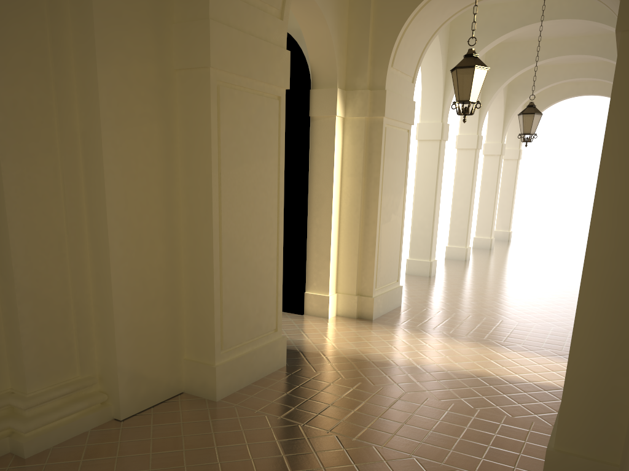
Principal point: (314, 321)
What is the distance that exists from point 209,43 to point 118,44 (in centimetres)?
86

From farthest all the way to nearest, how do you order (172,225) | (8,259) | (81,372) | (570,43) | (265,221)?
(570,43) > (265,221) > (172,225) > (81,372) > (8,259)

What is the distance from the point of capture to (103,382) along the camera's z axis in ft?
18.6

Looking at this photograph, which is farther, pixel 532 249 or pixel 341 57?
pixel 532 249

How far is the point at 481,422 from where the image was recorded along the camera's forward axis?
5.91 m

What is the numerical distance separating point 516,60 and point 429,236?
6.39 metres

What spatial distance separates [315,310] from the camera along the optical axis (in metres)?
10.1

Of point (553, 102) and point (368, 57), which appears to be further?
point (553, 102)

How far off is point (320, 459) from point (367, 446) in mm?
539

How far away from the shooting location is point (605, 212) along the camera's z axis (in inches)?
155

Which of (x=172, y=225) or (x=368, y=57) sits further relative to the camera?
(x=368, y=57)

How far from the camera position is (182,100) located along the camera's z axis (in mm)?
5614

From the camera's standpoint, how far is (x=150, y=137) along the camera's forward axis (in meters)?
5.41

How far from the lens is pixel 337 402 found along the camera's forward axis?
6.30 m

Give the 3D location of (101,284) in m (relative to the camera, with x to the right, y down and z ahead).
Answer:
(-2.12, -0.36, 5.35)

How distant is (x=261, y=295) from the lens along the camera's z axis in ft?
22.2

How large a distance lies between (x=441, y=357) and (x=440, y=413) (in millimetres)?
2054

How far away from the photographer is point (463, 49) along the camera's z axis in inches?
517

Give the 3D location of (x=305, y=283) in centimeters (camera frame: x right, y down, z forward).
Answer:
(-17, -71, 1013)

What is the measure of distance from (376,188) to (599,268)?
589 cm

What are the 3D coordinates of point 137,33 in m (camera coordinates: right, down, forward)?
(-1.67, -2.72, 5.08)

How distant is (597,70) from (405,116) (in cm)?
1245

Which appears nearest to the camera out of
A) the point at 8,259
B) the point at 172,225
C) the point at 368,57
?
the point at 8,259
